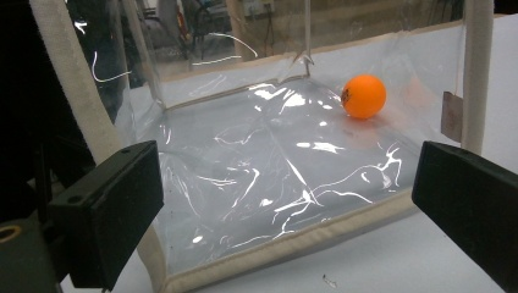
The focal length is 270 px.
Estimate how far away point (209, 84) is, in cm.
37.7
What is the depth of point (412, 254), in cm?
14.3
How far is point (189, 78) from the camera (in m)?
0.409
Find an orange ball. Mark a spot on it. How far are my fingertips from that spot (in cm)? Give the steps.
Where the fingertips would meet: at (282, 151), depth ≈ 11.2 cm
Orange ball: at (364, 94), depth ≈ 24.9 cm
Forward = object depth − fingertip depth = 24.9 − 11.2 = 13.7 cm
Right of the fingertips ≈ 8.9 cm
Down from the fingertips ≈ -5.1 cm
Straight-line distance = √(forward² + right² + down²) = √(13.7² + 8.9² + (-5.1)²) = 17.1 cm
